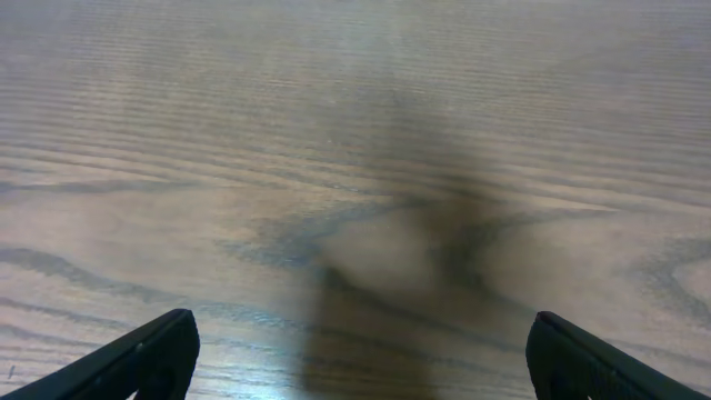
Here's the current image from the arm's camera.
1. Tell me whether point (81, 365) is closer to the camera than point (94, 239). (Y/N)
Y
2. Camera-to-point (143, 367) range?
7.4 cm
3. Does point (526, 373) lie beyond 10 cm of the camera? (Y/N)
Y
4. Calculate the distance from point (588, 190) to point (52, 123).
34.6 cm
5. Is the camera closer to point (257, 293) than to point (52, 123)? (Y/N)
Y
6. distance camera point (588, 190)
21.2 cm
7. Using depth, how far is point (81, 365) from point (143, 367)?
1.2 cm
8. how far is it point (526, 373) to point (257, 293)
14.3 cm
